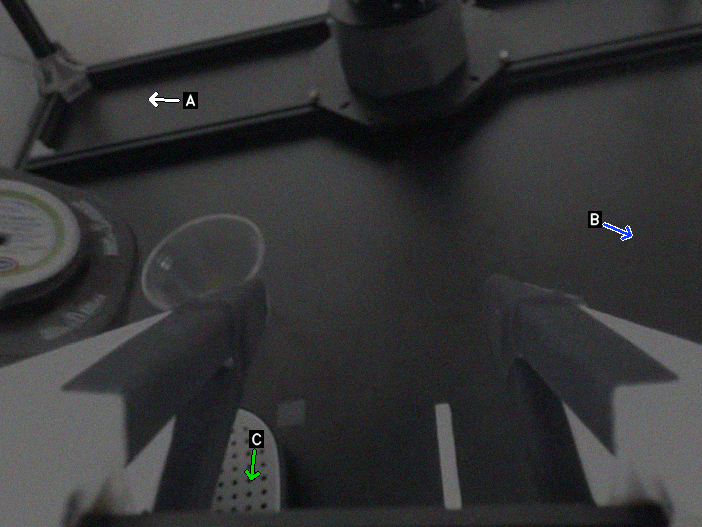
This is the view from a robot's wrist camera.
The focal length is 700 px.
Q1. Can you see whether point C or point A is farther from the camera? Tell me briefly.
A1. I'd go with point A.

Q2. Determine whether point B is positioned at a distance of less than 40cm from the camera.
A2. no

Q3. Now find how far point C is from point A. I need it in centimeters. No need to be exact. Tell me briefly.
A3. They're about 50cm apart.

